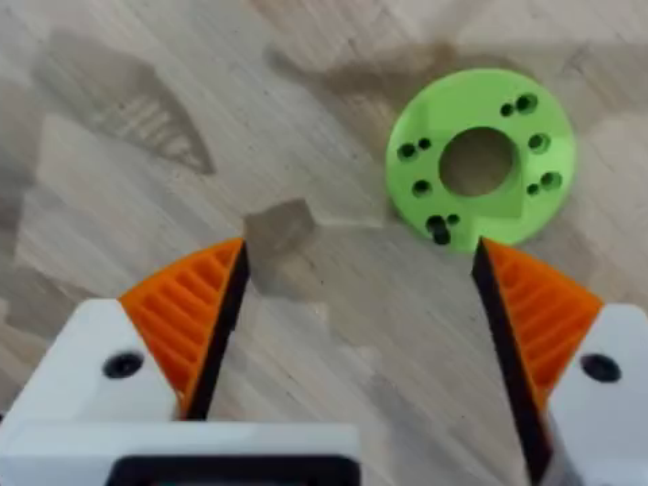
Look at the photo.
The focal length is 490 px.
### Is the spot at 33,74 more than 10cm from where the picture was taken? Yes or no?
yes

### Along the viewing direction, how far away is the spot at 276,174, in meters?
Roughly 0.27m from the viewpoint.

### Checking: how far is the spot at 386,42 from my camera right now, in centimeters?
The depth is 24cm.

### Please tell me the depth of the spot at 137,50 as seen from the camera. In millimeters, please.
Roughly 255mm from the viewpoint.

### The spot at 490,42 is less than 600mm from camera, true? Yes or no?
yes

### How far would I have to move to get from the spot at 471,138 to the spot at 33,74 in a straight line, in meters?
They're about 0.23m apart.

